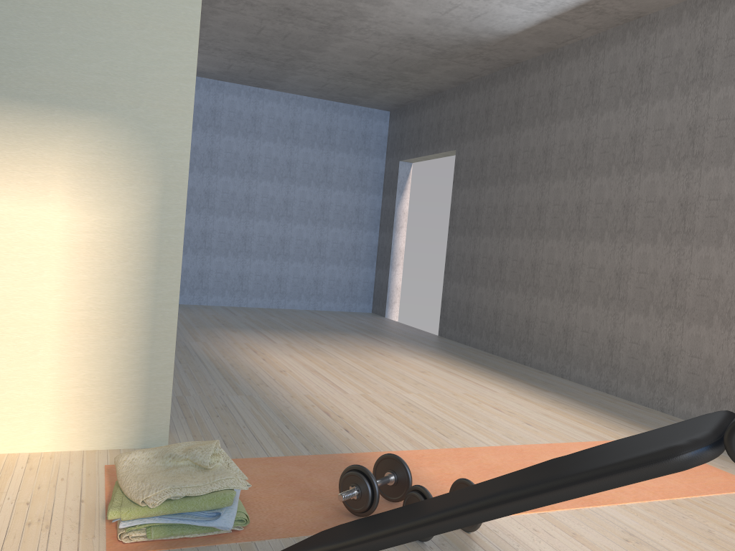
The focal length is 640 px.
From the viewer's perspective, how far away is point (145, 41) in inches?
101

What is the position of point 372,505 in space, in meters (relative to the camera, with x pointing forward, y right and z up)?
(2.14, 0.02, -0.77)

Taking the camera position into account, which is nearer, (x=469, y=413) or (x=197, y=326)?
(x=469, y=413)

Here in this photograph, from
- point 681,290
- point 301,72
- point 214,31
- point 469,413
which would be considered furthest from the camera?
point 301,72

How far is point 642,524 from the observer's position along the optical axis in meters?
2.36

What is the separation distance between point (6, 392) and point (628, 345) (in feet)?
12.7

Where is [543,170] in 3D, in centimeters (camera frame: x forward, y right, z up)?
(556, 154, 92)

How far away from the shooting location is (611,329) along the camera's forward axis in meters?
4.71

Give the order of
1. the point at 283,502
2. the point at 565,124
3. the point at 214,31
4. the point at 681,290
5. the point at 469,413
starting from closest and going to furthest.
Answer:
1. the point at 283,502
2. the point at 469,413
3. the point at 681,290
4. the point at 565,124
5. the point at 214,31

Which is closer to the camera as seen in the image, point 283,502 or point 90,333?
point 283,502

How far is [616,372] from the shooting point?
183 inches

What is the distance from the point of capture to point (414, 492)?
2067 mm

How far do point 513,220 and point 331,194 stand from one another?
3.18 m

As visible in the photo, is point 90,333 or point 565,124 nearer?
point 90,333

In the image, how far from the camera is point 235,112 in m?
7.88

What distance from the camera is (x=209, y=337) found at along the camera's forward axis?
5587 millimetres

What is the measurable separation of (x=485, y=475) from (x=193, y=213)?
5926 mm

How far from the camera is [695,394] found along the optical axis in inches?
158

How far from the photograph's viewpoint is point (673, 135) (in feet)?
14.1

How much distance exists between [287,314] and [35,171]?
5.38 metres

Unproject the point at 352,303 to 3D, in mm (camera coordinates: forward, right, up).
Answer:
(8684, -211, -377)

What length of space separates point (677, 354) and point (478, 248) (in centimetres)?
257

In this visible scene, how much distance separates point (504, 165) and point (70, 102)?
14.5ft
